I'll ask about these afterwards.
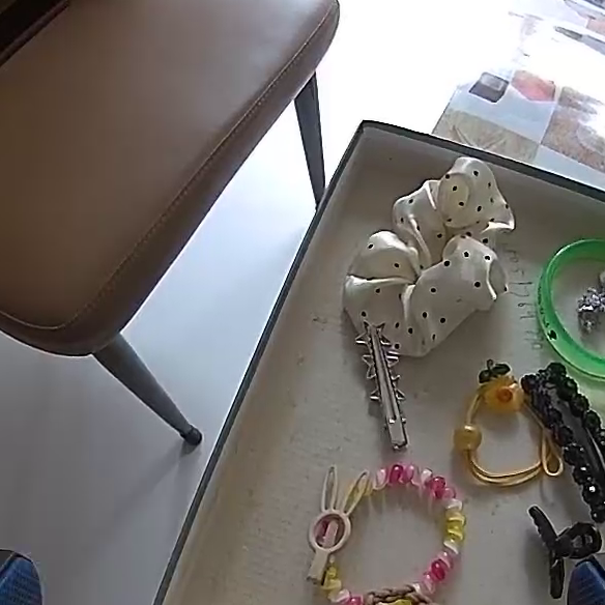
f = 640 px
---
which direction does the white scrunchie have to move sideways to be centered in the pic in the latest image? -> left
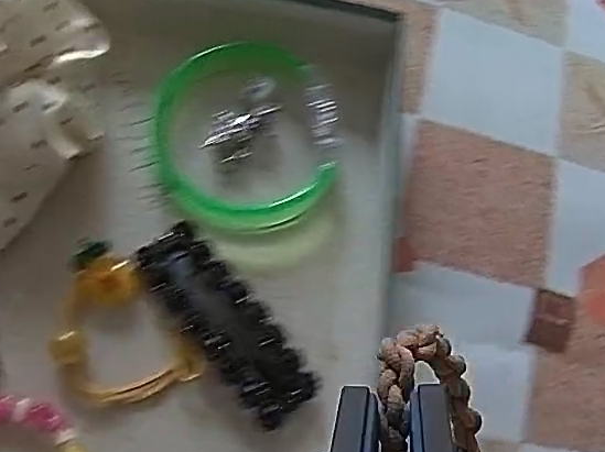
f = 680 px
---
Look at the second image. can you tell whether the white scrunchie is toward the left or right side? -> left
